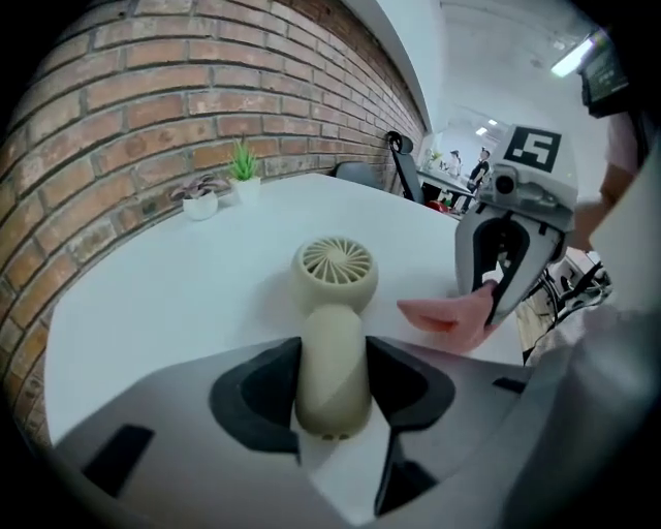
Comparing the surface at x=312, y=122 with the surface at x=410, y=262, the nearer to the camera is the surface at x=410, y=262.
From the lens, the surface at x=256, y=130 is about two hundred ninety-two millimetres away.
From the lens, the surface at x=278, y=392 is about sixty-two millimetres away.
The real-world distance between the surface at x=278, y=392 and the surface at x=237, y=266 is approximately one hundred forty-two millimetres.
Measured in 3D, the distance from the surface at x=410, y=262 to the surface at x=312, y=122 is five hundred thirty-six millimetres.
